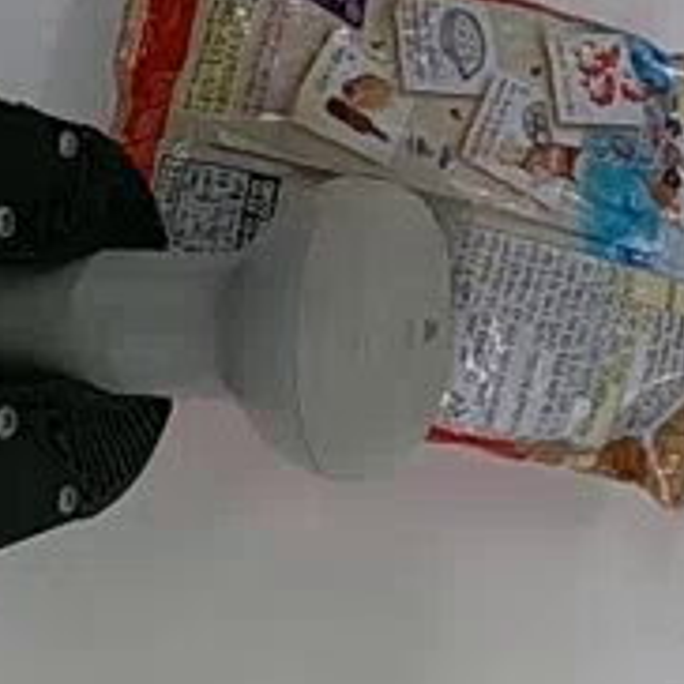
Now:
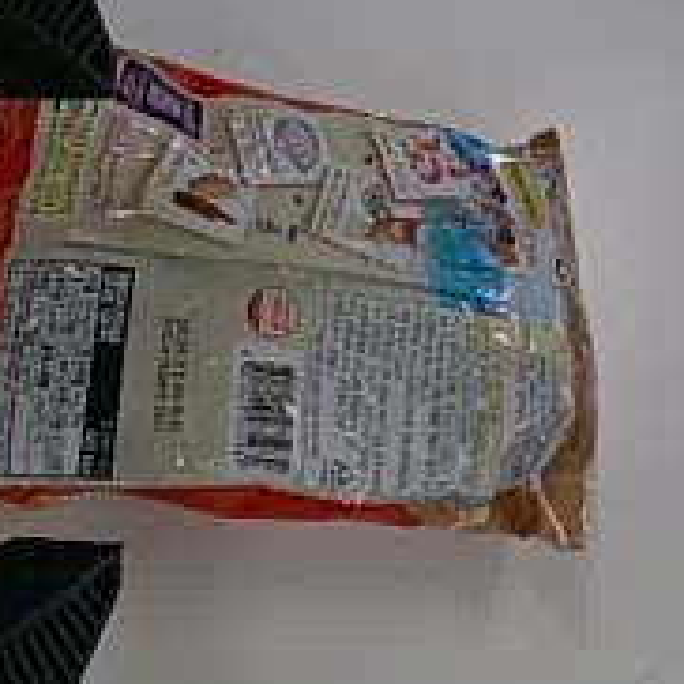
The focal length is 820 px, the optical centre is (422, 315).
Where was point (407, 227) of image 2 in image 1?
[566, 156]
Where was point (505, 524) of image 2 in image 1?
[609, 471]
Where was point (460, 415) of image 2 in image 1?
[585, 367]
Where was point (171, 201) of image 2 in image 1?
[323, 108]
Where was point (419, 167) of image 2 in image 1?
[591, 84]
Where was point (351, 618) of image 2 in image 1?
[444, 529]
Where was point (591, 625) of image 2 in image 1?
[675, 571]
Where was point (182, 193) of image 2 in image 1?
[336, 101]
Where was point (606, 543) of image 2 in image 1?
out of view
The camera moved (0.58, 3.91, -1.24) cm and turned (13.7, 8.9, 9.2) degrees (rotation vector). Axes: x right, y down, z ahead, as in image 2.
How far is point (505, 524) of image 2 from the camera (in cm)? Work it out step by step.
Match in image 1: (609, 471)
Lens distortion: small
With the camera's turn undone = (609, 471) rotated by (-13.7, -8.9, -9.2) degrees = (527, 656)
Parallax in y = 656 − 524 = 132 px
Pixels from centre = 656 − 315 = 341 px
Depth = (focal length × move down − pixels from centre × move ahead) ÷ parallax = (820 × 3.91 − 341 × (-1.24)) ÷ 132 = (3206.2 − (-422.84)) ÷ 132 = 3629.04 ÷ 132 = 27.5 cm
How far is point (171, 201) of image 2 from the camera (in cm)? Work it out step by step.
Match in image 1: (323, 108)
Lens distortion: small
With the camera's turn undone = (323, 108) rotated by (-13.7, -8.9, -9.2) degrees = (178, 333)
Parallax in y = 333 − 201 = 132 px
Pixels from centre = 333 − 315 = 18 px
Depth = (focal length × move down − pixels from centre × move ahead) ÷ parallax = (820 × 3.91 − 18 × (-1.24)) ÷ 132 = (3206.2 − (-22.32)) ÷ 132 = 3228.52 ÷ 132 = 24.5 cm
